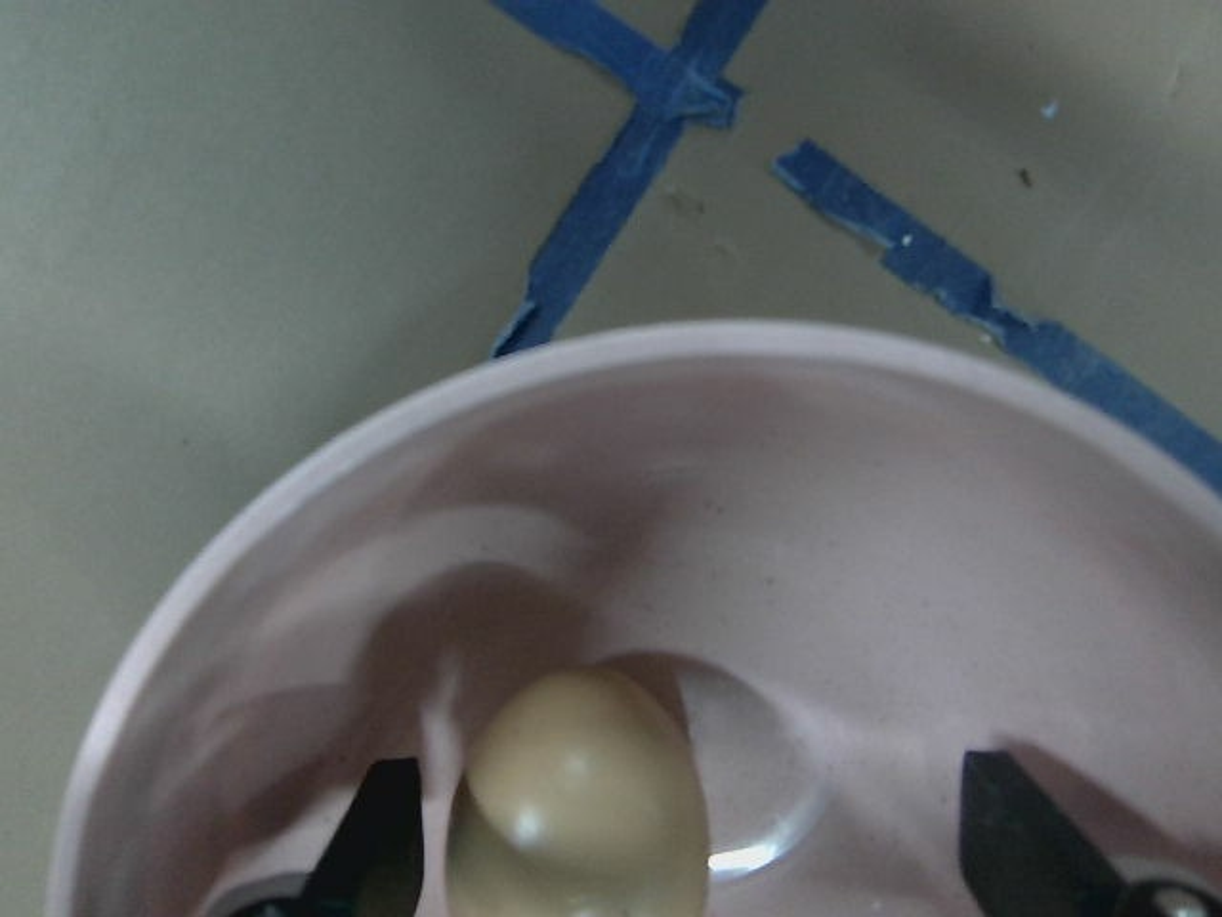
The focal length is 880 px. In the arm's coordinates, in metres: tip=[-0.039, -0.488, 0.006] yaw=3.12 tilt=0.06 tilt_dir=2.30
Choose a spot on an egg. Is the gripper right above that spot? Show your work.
Egg: pixel (579, 820)
Where the gripper would land: (684, 778)
Gap right in the picture ≈ -0.019 m
Gap up in the picture ≈ 0.008 m (as if seen from straight overhead; perspective puts the point's pixel below the landing spot)
Picture right, in the arm's axes = (cos(yaw), sin(yaw)) = (cos(3.12), sin(3.12)) = (-1.000, 0.022)
Picture up, in the arm's axes = (-sin(yaw), cos(yaw)) = (-0.022, -1.000)
Move = gap right × picture right + gap up × picture up = -0.019 × (-1.000, 0.022) + 0.008 × (-0.022, -1.000) = (0.019, -0.008) m
Target = tip + move = (-0.039, -0.488) + (0.019, -0.008) = (-0.020, -0.496) m
Length of the move = √(0.019² + (-0.008)²) = 0.021 m
Lined up (within 0.02 m)? 0.021 ≥ 0.02, so no
